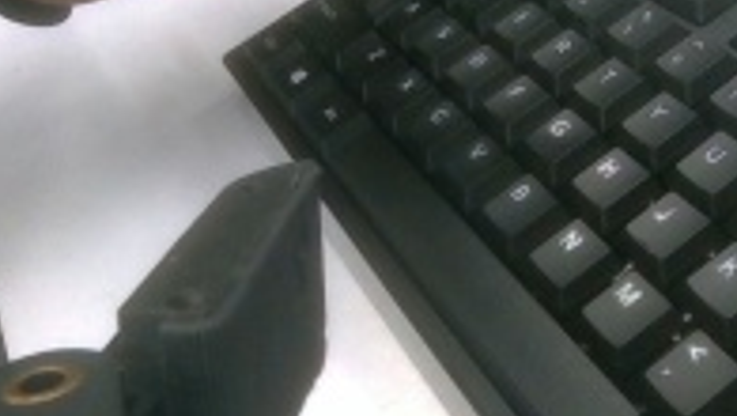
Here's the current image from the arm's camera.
1. Report the depth difference of the spot at pixel <39, 130> with respect to the spot at pixel <383, 160>.
(A) 8.2 in
(B) 4.1 in
(C) 16.3 in
B
2. Report the depth difference of the spot at pixel <402, 338> with respect to the spot at pixel <205, 277>.
(A) 4.9 in
(B) 2.4 in
A
3. Report the depth difference of the spot at pixel <651, 145> with respect to the spot at pixel <292, 262>.
(A) 1.8 in
(B) 3.6 in
(C) 0.9 in
(D) 0.4 in
B
4. what is distance of the spot at pixel <179, 81> to the camera
(A) 26.1 in
(B) 12.1 in
B
